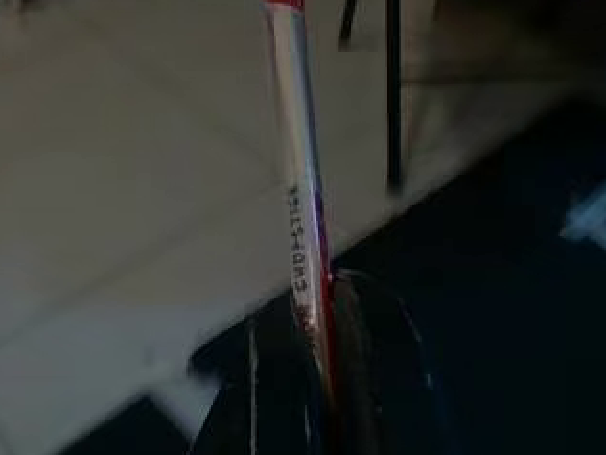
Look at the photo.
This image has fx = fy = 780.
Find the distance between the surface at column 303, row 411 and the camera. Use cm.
7.7 cm.

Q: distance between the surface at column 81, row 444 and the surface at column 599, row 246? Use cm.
73.5 cm.

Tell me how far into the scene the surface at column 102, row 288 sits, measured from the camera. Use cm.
105.0 cm.

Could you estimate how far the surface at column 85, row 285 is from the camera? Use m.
1.054 m.

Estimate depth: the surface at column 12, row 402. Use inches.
36.7 in.

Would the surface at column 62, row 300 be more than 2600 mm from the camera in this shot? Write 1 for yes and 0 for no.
0

